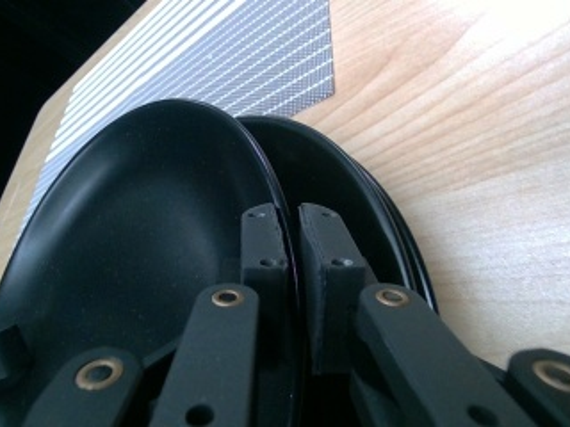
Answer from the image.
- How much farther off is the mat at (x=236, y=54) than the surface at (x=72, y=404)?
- 23.6 cm
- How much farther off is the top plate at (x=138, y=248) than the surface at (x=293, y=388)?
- 10.2 cm
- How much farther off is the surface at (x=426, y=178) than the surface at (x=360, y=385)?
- 8.2 cm
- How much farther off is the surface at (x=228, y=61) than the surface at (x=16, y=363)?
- 11.2 cm
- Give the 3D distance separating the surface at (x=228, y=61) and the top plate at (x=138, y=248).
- 17.1 cm
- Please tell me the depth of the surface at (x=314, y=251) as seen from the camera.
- 8.1 cm
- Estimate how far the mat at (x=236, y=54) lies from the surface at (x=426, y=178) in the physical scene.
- 19.2 cm
